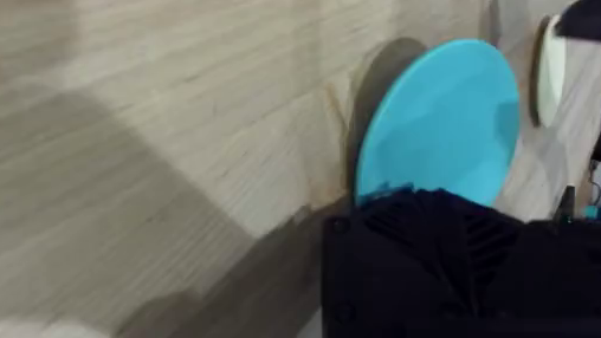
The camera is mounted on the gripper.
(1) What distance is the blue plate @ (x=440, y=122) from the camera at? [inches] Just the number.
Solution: 7.6
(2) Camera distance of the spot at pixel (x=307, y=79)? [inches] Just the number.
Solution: 6.1
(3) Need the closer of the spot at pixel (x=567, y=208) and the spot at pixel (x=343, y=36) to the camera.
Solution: spot at pixel (x=343, y=36)
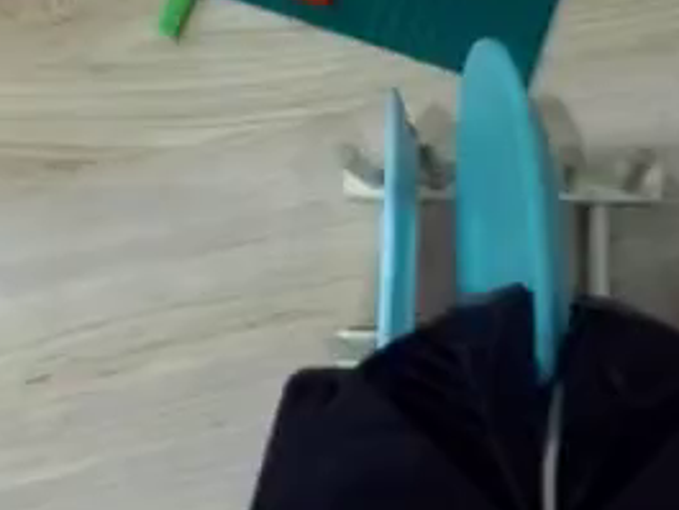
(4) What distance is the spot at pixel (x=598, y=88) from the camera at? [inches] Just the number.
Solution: 14.8
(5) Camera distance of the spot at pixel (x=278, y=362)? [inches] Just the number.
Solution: 15.6
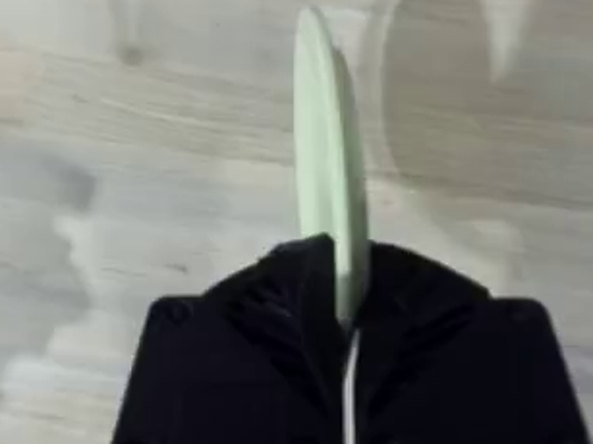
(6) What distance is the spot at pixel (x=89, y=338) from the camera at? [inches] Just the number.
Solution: 18.7
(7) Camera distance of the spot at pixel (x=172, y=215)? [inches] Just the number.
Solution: 16.9
